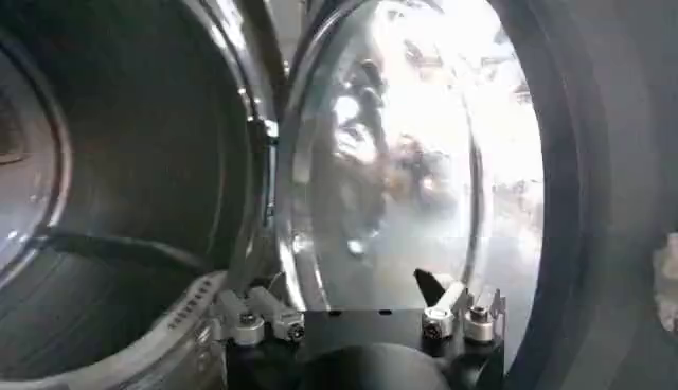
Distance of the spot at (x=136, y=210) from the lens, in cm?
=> It's 84.2 cm away.
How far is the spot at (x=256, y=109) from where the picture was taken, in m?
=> 0.561 m or so.
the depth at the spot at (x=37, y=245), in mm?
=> About 874 mm.
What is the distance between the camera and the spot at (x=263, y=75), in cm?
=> Roughly 54.2 cm from the viewpoint.
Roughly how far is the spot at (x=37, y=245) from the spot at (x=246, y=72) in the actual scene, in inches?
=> Somewhere around 30.6 in.
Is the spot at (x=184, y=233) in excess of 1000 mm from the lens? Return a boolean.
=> False
